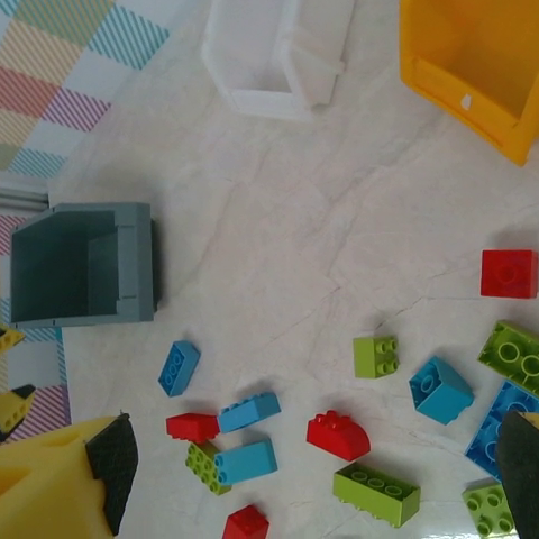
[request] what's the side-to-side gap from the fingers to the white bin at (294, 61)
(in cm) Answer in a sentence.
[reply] That's 1.4 centimeters to the left.
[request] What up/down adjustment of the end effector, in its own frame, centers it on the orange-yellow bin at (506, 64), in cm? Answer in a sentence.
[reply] You need 6.7 centimeters up.
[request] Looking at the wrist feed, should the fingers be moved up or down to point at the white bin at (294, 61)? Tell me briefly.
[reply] Up, toward the white bin at (294, 61).
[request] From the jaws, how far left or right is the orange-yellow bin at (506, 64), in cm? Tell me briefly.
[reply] Estimate: 14.0 centimeters to the right.
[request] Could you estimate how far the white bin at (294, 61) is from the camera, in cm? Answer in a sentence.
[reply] That's 35.9 centimeters.
